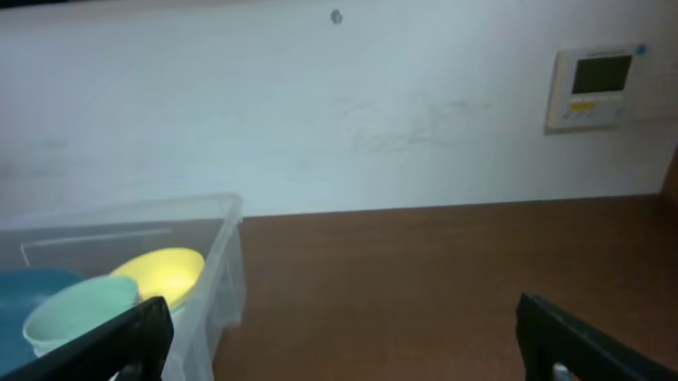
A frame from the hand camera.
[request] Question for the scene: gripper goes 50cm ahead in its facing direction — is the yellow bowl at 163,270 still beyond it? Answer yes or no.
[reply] no
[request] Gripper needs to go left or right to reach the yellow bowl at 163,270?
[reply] left
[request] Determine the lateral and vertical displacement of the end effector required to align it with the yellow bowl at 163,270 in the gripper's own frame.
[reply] left: 21.9cm, down: 20.1cm
